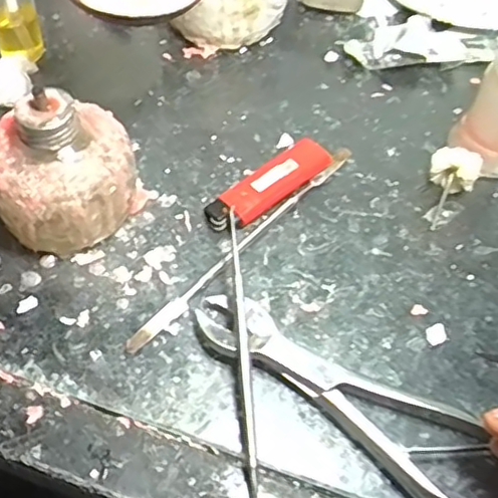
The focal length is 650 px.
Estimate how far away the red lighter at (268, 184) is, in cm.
35.7
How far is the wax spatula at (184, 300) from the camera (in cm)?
34.1
